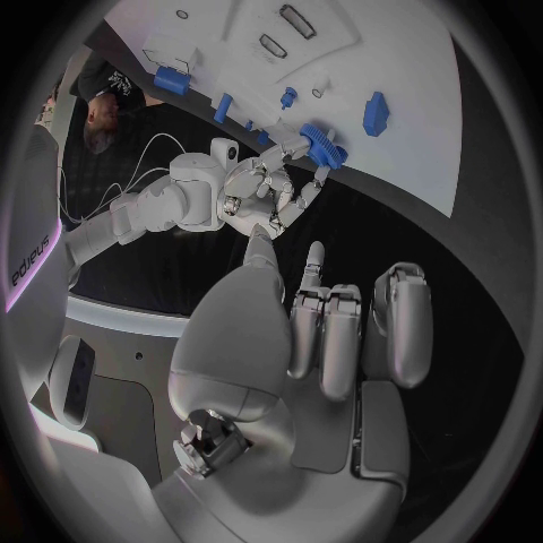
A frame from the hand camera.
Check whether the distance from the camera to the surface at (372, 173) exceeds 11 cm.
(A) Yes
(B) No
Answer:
A
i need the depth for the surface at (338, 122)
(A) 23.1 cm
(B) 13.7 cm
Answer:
B
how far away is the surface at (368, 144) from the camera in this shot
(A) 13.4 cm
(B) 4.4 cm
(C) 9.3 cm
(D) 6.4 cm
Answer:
A
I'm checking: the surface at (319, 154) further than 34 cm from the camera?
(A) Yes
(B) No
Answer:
B
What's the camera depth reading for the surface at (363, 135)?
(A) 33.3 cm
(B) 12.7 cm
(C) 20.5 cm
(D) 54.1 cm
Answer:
B
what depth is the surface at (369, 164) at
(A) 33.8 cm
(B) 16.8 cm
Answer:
B
